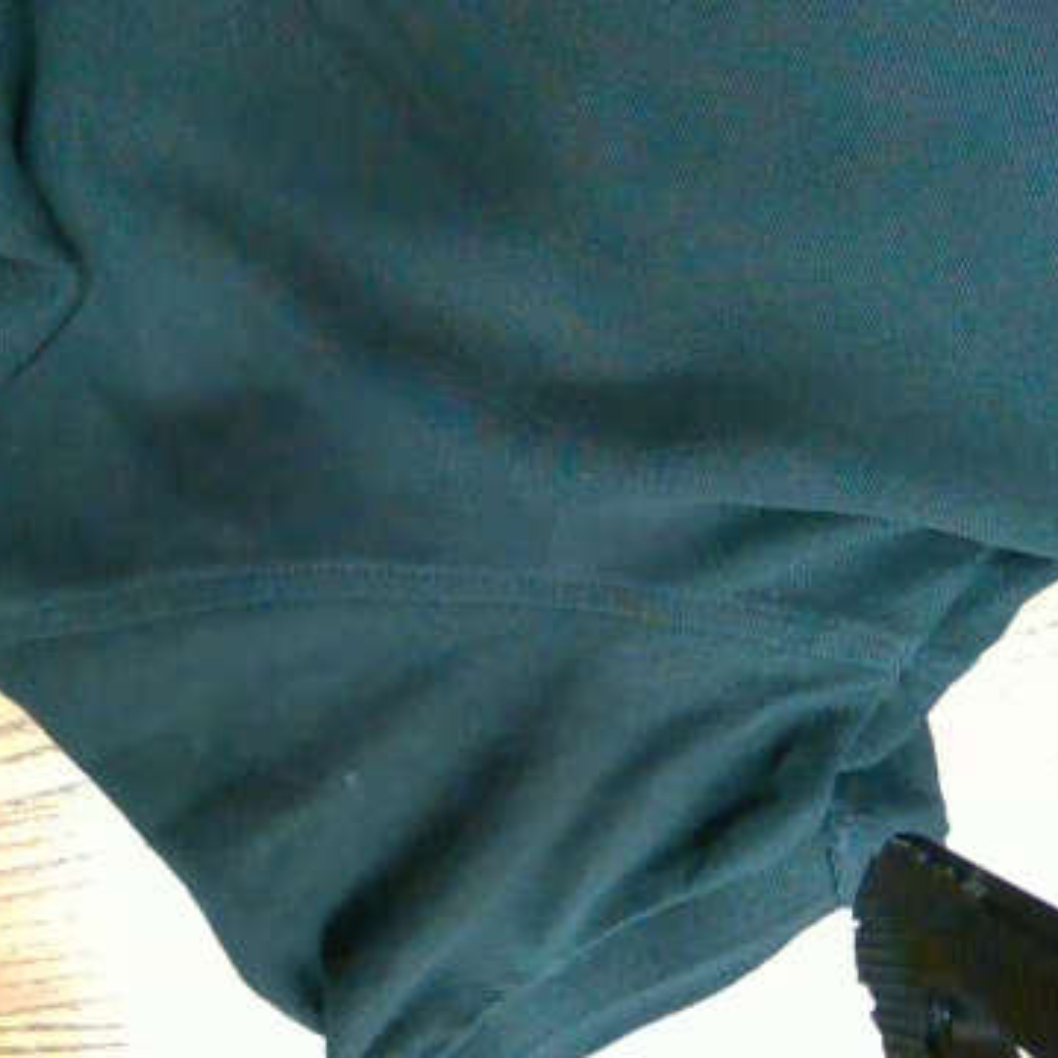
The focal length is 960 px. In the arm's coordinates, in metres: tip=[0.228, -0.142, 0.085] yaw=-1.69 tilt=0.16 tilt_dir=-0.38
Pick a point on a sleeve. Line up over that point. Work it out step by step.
Sleeve: pixel (442, 589)
Spot straight below the gripper: (392, 565)
Error right in the picture ≈ 0.010 m
Error up in the picture ≈ -0.005 m
Picture right, in the arm's axes = (cos(yaw), sin(yaw)) = (cos(-1.69), sin(-1.69)) = (-0.119, -0.993)
Picture up, in the arm's axes = (-sin(yaw), cos(yaw)) = (0.993, -0.119)
Move = error right × picture right + error up × picture up = 0.010 × (-0.119, -0.993) + (-0.005) × (0.993, -0.119) = (-0.006, -0.009) m
Target = tip + move = (0.228, -0.142) + (-0.006, -0.009) = (0.222, -0.151) m
Distance to move = √((-0.006)² + (-0.009)²) = 0.011 m
Already lined up (within 0.02 m)? 0.011 < 0.02, so yes
